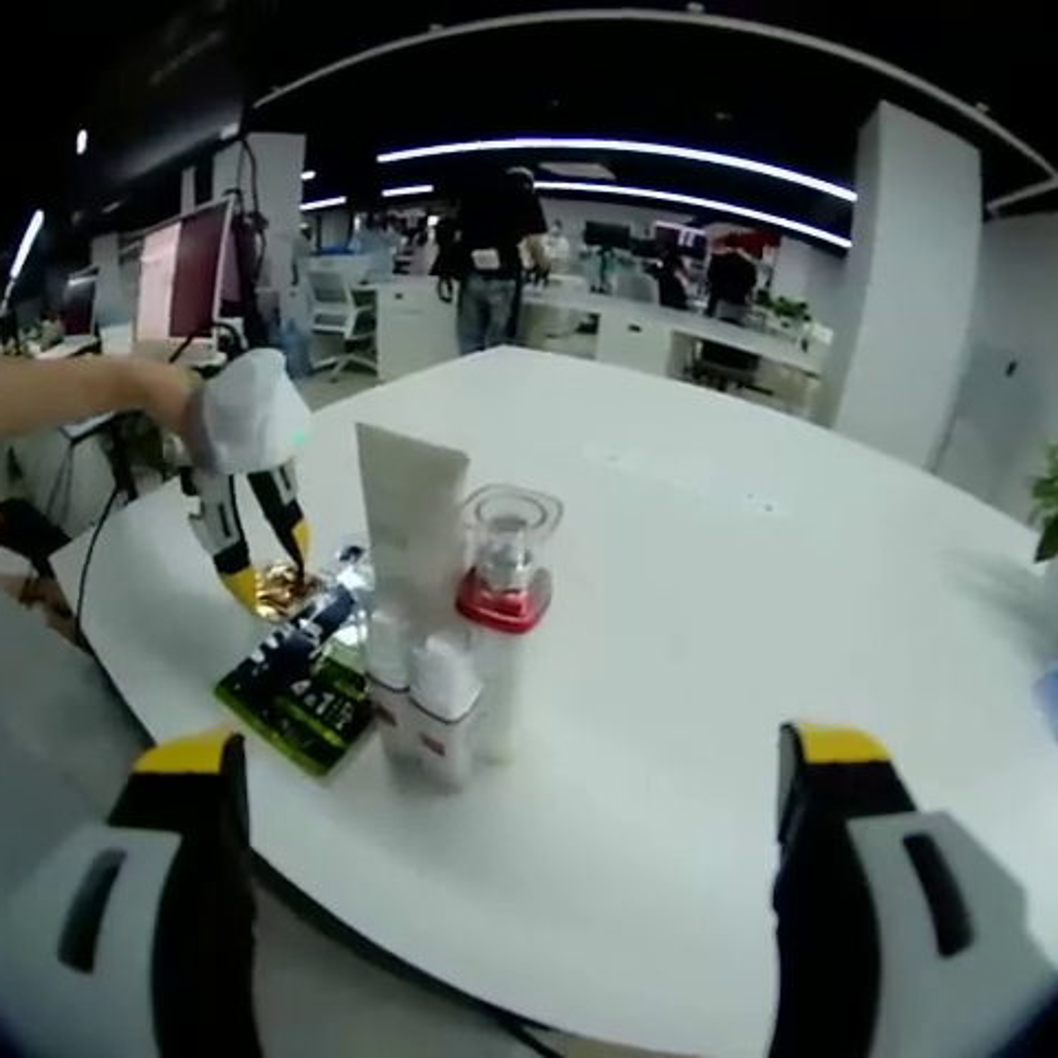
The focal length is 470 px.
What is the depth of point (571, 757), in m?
0.258
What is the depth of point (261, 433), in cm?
24.3
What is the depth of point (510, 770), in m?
0.248
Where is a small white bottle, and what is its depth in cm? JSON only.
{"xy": [444, 704], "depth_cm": 19.0}
